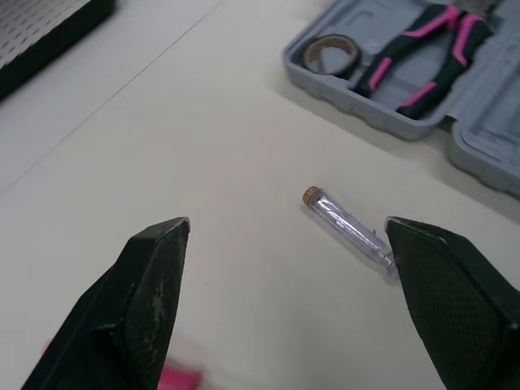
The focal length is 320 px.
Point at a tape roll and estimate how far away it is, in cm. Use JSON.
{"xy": [342, 42], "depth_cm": 23.7}
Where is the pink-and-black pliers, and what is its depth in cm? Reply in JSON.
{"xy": [441, 18], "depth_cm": 22.3}
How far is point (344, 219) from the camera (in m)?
0.194
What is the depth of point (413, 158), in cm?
20.2
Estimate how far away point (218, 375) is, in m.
0.168
